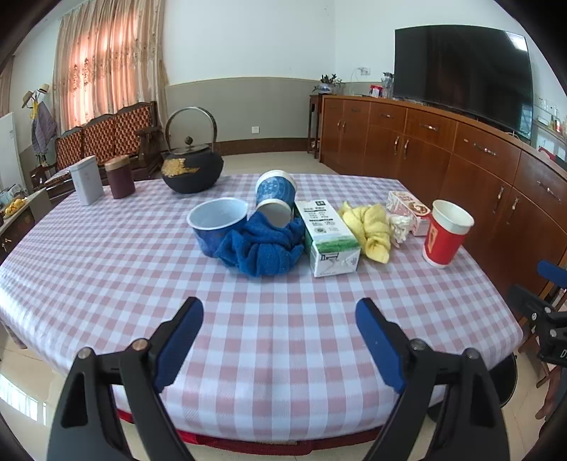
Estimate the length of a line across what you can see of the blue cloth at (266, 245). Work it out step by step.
Physical span ~ 9.0 cm
Opposite edges: (224, 238), (302, 251)
Span in the image = sqrt((302 - 224)**2 + (251 - 238)**2) = 79 px
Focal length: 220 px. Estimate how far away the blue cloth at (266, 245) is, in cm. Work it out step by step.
Depth = focal length * physical span / span in the image = 220 * 9.0 / 79 = 25.1 cm
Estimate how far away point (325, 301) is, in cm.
21.8
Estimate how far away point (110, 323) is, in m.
0.178
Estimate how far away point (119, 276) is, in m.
0.239
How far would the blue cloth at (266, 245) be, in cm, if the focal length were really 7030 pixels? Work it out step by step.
Depth = focal length * physical span / span in the image = 7030 * 9.0 / 79 = 800.9 cm
